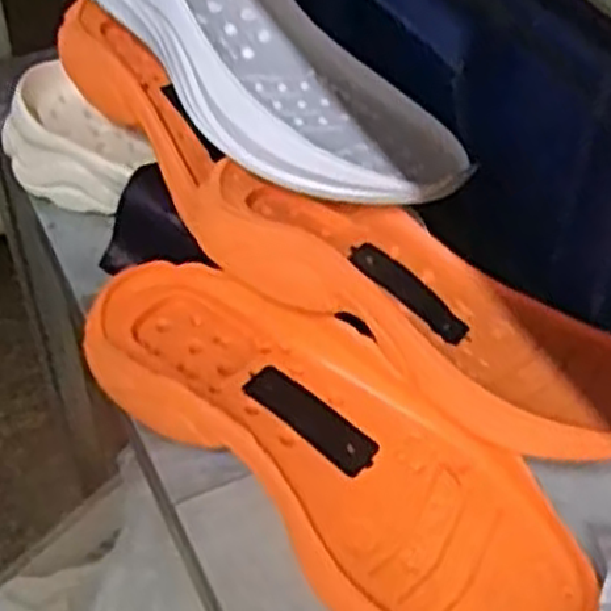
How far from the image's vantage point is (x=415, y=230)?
0.510m

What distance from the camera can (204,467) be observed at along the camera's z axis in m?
0.477

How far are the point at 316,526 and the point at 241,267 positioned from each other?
0.125m

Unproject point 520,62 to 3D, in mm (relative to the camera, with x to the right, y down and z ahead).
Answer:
(102, -115, 474)

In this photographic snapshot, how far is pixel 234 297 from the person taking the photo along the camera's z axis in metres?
0.518

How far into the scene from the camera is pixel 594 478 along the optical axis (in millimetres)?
480

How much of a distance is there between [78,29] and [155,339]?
0.201 m

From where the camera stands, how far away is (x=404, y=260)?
0.507 metres

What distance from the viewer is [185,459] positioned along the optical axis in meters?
0.478

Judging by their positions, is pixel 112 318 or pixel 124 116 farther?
pixel 124 116

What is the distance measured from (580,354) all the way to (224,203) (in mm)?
190

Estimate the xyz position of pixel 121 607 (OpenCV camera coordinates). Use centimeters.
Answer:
(-17.5, 28.8, 95.1)

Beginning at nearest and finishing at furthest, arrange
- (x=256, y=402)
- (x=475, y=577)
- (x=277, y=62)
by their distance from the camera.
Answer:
(x=475, y=577) → (x=256, y=402) → (x=277, y=62)

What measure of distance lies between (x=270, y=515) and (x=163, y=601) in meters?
0.510

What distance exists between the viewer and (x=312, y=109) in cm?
54.1

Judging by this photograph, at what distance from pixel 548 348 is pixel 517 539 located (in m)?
0.100

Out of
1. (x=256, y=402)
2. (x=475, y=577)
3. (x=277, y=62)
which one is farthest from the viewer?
(x=277, y=62)

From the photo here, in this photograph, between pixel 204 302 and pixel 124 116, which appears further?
pixel 124 116

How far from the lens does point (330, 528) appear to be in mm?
442

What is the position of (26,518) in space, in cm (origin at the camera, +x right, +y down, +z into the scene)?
(-43.9, 33.5, 157.2)

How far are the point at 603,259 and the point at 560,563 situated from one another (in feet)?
0.494

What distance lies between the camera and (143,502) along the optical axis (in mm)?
970

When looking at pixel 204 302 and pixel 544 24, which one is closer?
pixel 544 24
